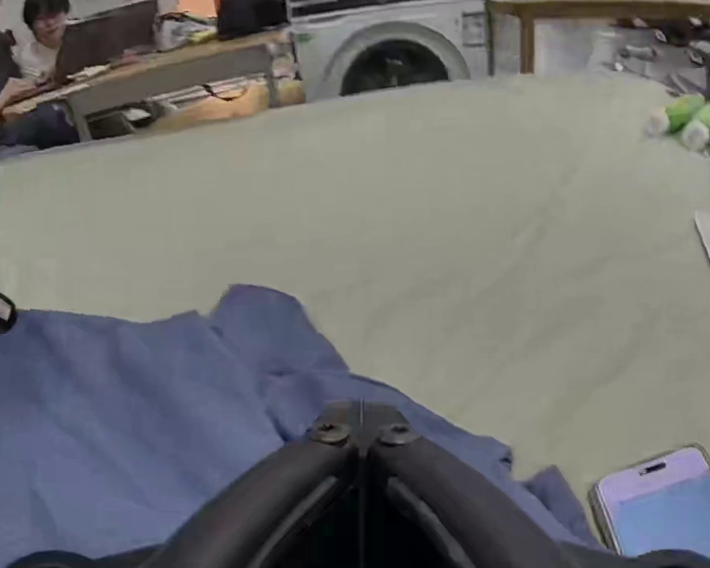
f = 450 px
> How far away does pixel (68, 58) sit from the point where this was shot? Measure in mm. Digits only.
1076
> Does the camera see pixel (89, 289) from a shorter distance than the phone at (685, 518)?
No
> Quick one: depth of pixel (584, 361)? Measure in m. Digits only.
0.276
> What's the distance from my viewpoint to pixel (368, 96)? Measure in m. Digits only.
0.971
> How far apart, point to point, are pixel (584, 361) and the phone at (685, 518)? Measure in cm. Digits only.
12.7
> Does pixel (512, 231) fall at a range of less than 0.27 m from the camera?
No
